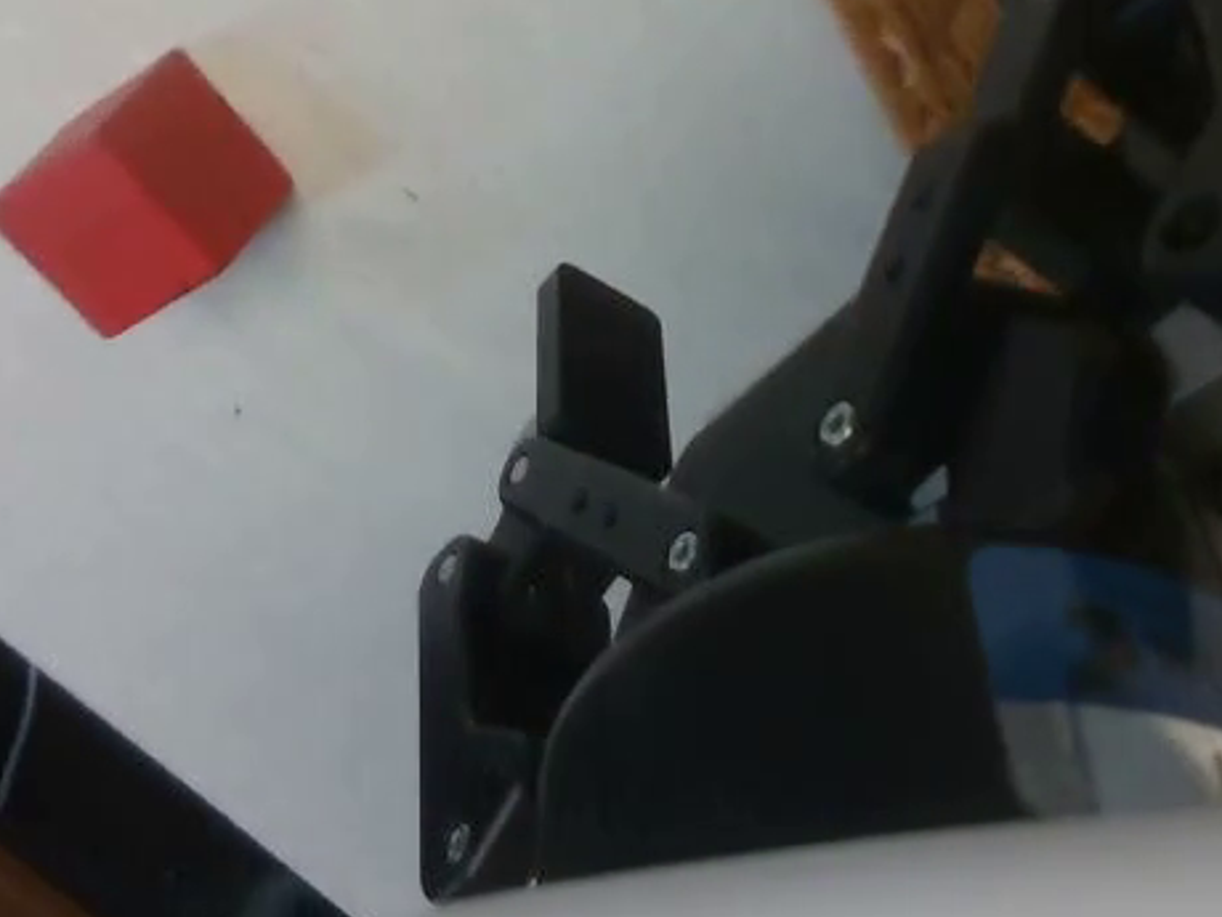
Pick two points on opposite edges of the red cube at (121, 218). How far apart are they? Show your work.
Actual size ~ 6.6 cm
Endpoints: (54, 284), (232, 113)
Apparent size = sqrt((232 - 54)**2 + (284 - 113)**2) = 247 px
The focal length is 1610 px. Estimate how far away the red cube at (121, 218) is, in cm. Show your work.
Depth = focal length * actual size / apparent size = 1610 * 6.6 / 247 = 43.0 cm
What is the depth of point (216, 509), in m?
0.55
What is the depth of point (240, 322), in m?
0.50
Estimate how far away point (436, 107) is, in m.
0.43
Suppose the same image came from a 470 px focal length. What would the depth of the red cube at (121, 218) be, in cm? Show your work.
Depth = focal length * actual size / apparent size = 470 * 6.6 / 247 = 12.6 cm
